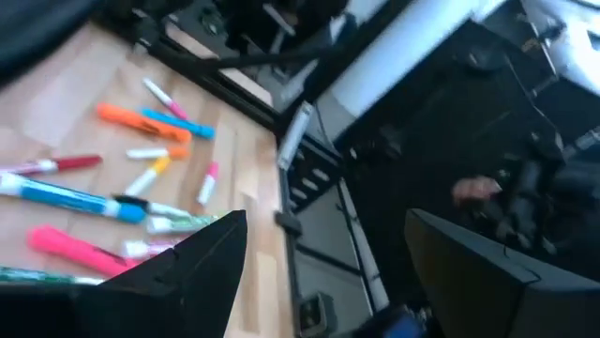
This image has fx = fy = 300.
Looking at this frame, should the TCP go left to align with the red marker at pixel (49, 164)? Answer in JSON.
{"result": true}

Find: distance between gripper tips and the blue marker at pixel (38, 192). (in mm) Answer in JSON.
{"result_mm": 292}

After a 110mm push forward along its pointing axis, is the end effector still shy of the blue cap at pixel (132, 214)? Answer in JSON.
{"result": true}

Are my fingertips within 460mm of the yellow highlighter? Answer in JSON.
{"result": true}

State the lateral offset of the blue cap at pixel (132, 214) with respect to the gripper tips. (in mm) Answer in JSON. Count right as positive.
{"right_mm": -190}

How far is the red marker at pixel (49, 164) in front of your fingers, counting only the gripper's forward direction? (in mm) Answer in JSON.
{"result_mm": 181}

